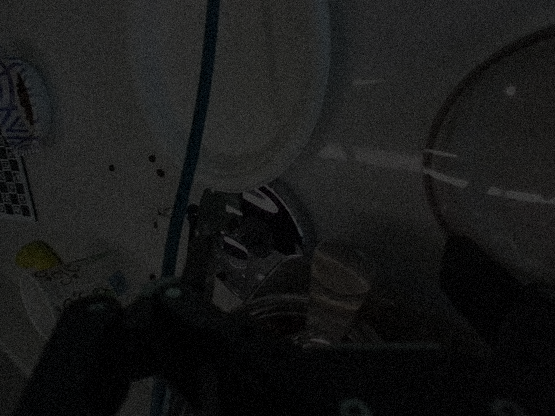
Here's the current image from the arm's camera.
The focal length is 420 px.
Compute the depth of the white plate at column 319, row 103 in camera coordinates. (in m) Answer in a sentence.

It's 0.293 metres away.

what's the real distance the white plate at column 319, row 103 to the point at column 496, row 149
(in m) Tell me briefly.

roughly 0.111 metres

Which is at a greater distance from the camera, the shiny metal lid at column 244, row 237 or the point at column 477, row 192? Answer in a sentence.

The shiny metal lid at column 244, row 237 is more distant.

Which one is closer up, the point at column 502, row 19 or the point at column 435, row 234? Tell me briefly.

Going with the point at column 502, row 19.

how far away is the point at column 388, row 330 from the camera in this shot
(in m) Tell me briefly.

0.228 metres or so.

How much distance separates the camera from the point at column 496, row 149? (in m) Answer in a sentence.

It's 0.246 metres away.

